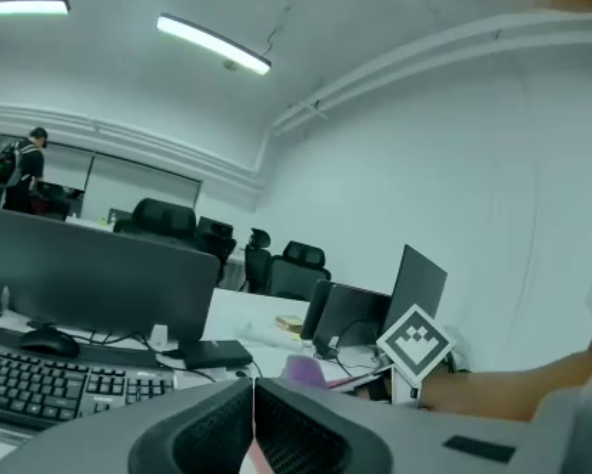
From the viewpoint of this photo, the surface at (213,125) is 290.0 centimeters away.
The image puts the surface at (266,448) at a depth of 7.6 centimeters.
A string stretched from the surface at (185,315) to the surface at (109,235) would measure 26.1 centimeters.
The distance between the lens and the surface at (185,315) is 46.0 centimeters.
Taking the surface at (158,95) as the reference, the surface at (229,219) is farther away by 117.1 centimeters.
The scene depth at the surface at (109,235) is 35.1 centimeters.
